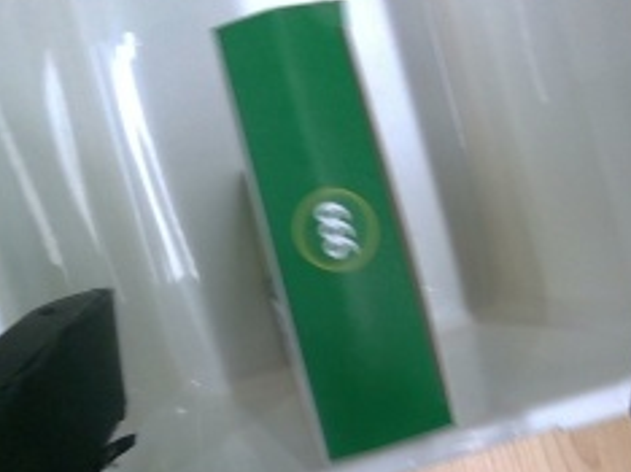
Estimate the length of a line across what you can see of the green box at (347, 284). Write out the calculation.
Real span ≈ 9.6 cm
Edges: (276, 9), (389, 442)
Apparent span = √((389 − 276)² + (442 − 9)²) = 448 px
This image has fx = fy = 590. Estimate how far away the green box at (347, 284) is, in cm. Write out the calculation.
Distance = focal length × real span / apparent span = 590 × 9.6 / 448 = 12.6 cm
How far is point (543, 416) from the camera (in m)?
0.140
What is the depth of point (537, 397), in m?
0.147
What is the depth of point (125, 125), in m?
0.254
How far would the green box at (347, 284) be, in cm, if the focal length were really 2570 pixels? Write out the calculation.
Distance = focal length × real span / apparent span = 2570 × 9.6 / 448 = 55.1 cm
